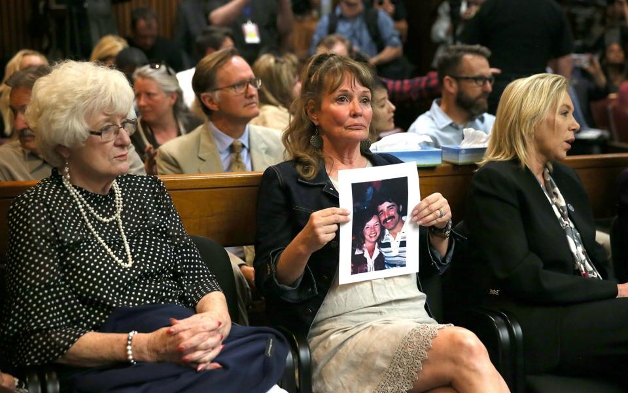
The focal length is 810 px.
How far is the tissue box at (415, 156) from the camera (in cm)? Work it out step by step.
Endpoints: (377, 152), (434, 147)
Physical size ≈ 20.7 cm
Apparent size = √((434 - 377)² + (152 - 147)²) = 57 px
Distance = focal length × physical size / apparent size = 810 × 20.7 / 57 = 294.2 cm
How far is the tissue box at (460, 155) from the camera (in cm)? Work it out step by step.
Endpoints: (441, 154), (484, 155)
Physical size ≈ 15.9 cm
Apparent size = √((484 - 441)² + (155 - 154)²) = 43 px
Distance = focal length × physical size / apparent size = 810 × 15.9 / 43 = 299.5 cm
